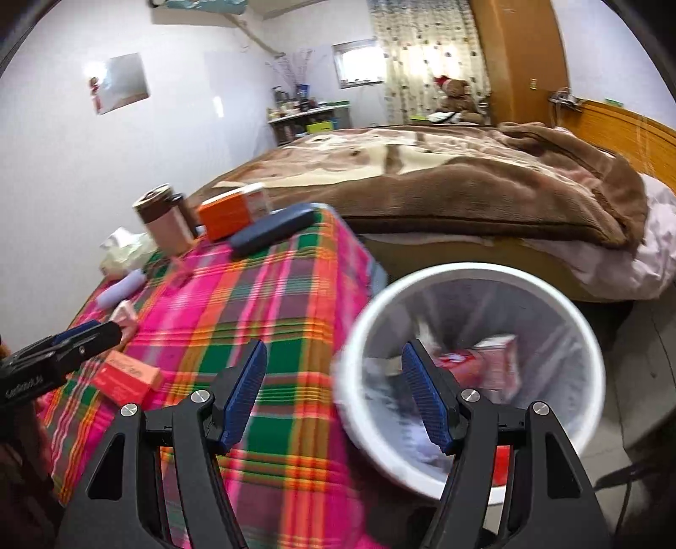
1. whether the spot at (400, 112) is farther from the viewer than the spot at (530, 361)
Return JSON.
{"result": true}
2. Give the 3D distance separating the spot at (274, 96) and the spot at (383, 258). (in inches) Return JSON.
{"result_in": 100}
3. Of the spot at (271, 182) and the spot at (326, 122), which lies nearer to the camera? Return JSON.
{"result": "spot at (271, 182)"}
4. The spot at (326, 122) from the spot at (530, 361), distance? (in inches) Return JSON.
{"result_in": 97}
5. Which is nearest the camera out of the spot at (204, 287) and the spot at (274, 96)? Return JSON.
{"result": "spot at (204, 287)"}
